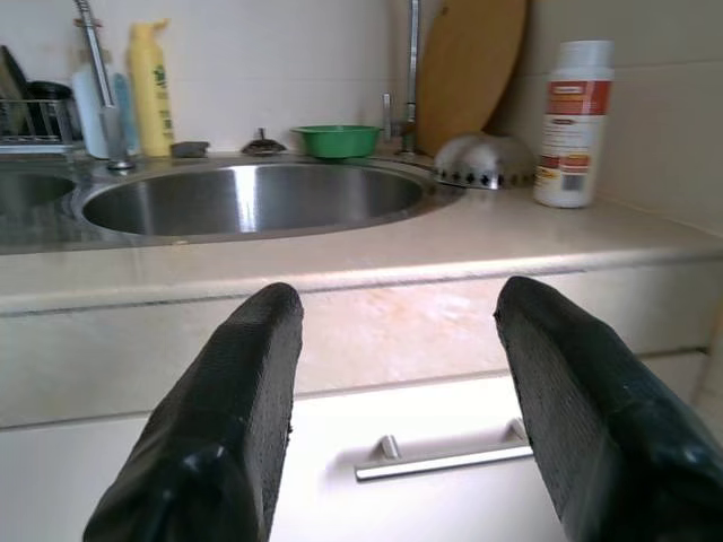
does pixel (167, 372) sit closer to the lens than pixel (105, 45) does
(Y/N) Y
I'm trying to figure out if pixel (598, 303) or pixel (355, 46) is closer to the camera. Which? pixel (598, 303)
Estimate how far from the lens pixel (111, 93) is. 65.1 cm
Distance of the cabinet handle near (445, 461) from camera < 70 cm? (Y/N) Y
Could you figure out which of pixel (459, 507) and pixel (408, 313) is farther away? pixel (459, 507)
